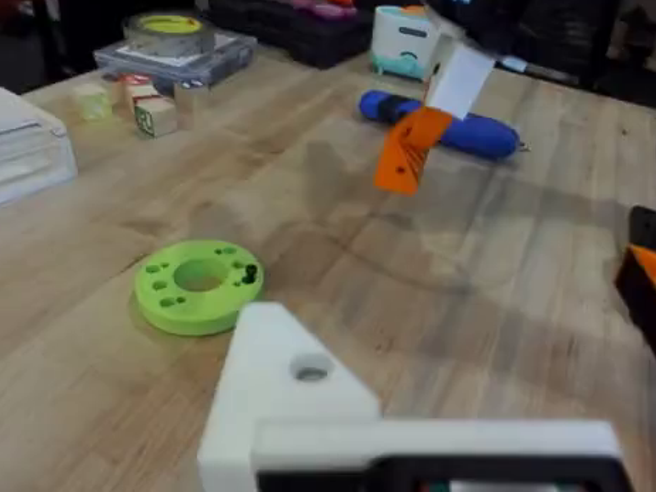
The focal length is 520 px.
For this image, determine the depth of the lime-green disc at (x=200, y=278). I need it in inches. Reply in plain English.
Relative to the camera, the lime-green disc at (x=200, y=278) sits at a depth of 15.5 inches.
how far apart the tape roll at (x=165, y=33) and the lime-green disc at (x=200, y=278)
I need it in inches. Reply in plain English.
As the crow flies, the tape roll at (x=165, y=33) to the lime-green disc at (x=200, y=278) is 16.4 inches.
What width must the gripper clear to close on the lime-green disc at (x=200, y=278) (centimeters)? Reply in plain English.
The lime-green disc at (x=200, y=278) measures 8.4 centimeters across.
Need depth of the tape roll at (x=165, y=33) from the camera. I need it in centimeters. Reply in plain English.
Along the camera's viewing axis, the tape roll at (x=165, y=33) is 65.7 centimeters out.
